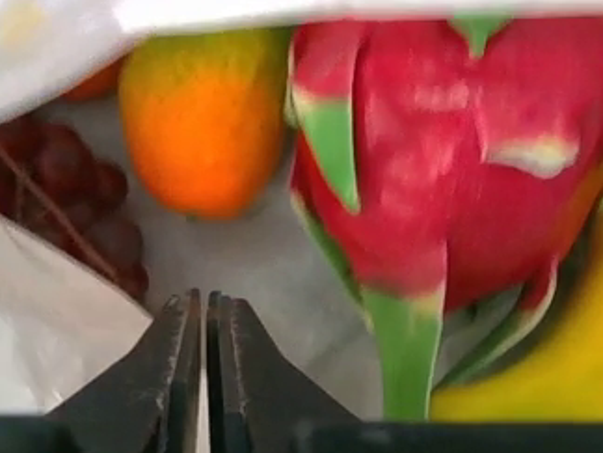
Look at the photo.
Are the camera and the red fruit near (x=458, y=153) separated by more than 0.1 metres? Yes
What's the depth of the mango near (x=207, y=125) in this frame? Depth: 0.232 metres.
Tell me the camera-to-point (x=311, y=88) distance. 0.196 metres.
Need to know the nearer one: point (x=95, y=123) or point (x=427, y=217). Going with point (x=427, y=217).
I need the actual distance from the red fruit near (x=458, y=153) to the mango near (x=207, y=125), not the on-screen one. Straight line: 0.084 metres.
